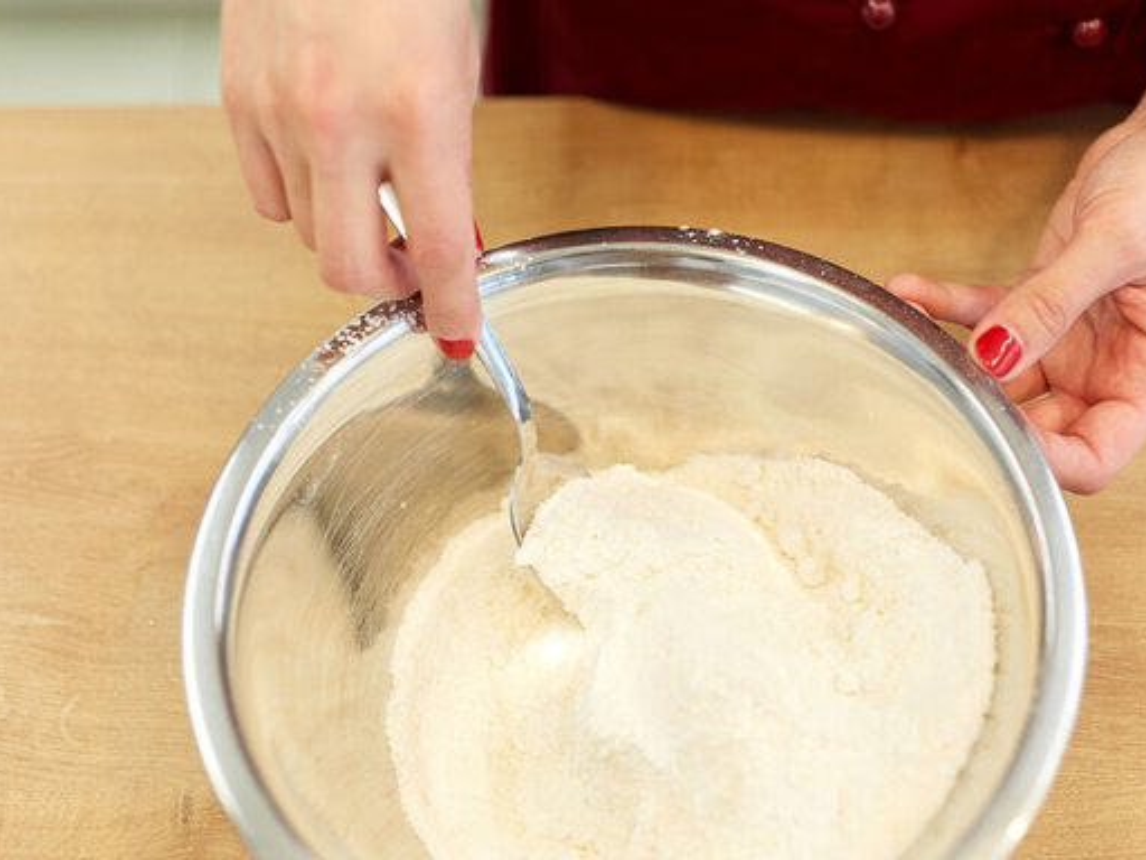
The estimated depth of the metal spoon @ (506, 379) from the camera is 47.7 cm.
